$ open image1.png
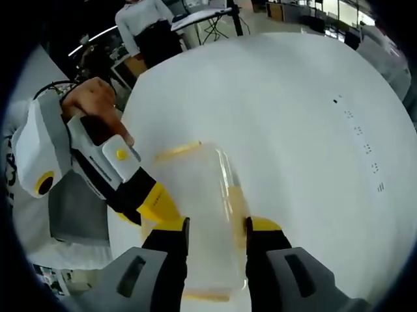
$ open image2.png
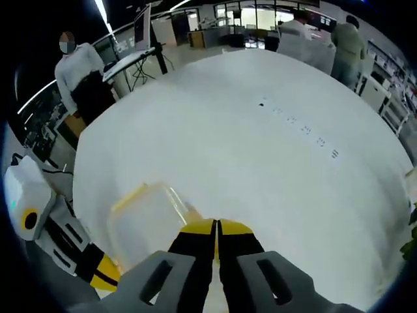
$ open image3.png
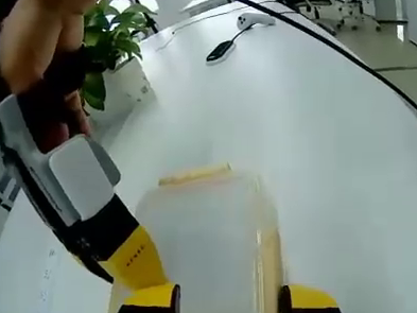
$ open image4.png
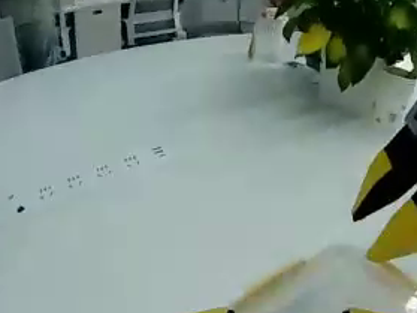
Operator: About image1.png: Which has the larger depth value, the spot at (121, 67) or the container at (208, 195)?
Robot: I think the spot at (121, 67).
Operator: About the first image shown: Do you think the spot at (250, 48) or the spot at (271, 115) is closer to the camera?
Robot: Going with the spot at (271, 115).
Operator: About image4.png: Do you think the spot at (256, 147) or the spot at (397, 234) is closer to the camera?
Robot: Going with the spot at (397, 234).
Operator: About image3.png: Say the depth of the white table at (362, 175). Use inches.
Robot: 7.3 in from the camera.
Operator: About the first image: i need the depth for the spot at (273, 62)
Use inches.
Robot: Around 11.4 in.
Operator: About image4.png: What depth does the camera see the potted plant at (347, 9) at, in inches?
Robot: 16.9 in from the camera.
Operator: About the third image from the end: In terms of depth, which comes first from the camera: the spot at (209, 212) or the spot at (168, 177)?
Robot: The spot at (209, 212) sits closer.
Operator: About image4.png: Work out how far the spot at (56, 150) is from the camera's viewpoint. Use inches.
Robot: The spot at (56, 150) sits about 17.9 in away.
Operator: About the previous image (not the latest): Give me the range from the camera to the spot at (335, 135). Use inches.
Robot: That's 9.2 in.
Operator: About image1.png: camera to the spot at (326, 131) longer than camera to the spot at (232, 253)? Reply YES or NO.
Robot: YES
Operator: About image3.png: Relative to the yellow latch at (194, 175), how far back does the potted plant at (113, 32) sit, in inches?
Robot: Close to 5.9 in.
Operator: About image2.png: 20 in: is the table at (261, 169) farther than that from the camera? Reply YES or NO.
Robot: NO
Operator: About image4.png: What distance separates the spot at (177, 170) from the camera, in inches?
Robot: 16.3 in or so.
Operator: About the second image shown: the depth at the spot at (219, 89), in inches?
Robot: Roughly 14.7 in.
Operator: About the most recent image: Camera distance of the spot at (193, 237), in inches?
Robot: It's roughly 12.5 in from the lens.
